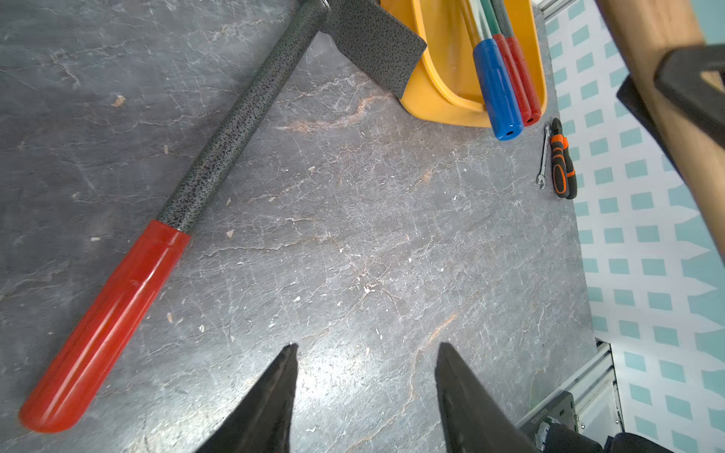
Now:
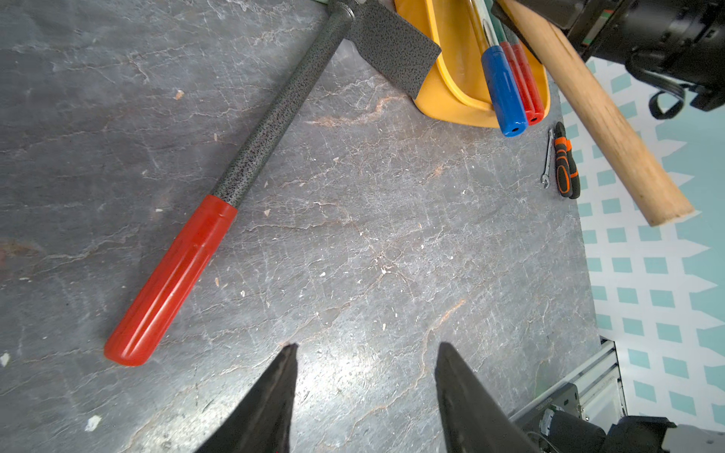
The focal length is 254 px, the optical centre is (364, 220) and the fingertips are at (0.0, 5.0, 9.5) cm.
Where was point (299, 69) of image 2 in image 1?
[264, 68]
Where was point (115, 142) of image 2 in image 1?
[36, 161]
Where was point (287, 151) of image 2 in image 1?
[254, 162]
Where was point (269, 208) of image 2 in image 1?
[233, 228]
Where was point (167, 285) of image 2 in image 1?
[99, 333]
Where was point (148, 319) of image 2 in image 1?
[74, 375]
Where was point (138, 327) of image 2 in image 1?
[62, 386]
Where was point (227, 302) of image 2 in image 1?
[183, 340]
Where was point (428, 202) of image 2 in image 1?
[416, 210]
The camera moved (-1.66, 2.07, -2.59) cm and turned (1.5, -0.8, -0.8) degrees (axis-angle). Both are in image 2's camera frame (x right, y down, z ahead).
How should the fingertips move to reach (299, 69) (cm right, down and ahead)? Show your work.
Match in image 1: (264, 68)
Lens distortion: small
Corrected for the turn = (264, 68) rotated by (-1.5, 0.8, 0.8) degrees = (272, 76)
Shift in x = 272 - 299 = -27 px
Pixels from centre = 272 - 364 = -92 px
Depth = (focal length * move right - pixels from centre * move ahead) / shift = (254 * (-1.66) - (-92) * (-2.59)) / (-27) = (-421.64 - 238.28) / (-27) = -659.92 / (-27) = 24.4 cm
Right of the camera ≈ -6.3 cm
Down from the camera ≈ -13.6 cm
From the fingertips = (right, down, depth) - fingertips = (-6.3, -13.6, 24.4) - (0.0, 5.0, 9.5) = (-6.3, -18.6, 14.9) cm
If I closed now, would that point be between the fingertips? no
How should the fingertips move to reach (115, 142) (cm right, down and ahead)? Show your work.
Match in image 1: (36, 161)
Lens distortion: small
Corrected for the turn = (36, 161) rotated by (-1.5, 0.8, 0.8) degrees = (48, 165)
Shift in x = 48 - 115 = -67 px
Pixels from centre = 48 - 364 = -316 px
Depth = (focal length * move right - pixels from centre * move ahead) / shift = (254 * (-1.66) - (-316) * (-2.59)) / (-67) = (-421.64 - 818.44) / (-67) = -1240.08 / (-67) = 18.5 cm
Right of the camera ≈ -18.3 cm
Down from the camera ≈ -5.3 cm
From the fingertips = (right, down, depth) - fingertips = (-18.3, -5.3, 18.5) - (0.0, 5.0, 9.5) = (-18.3, -10.3, 9.0) cm
If I closed now, would that point be between the fingertips? no
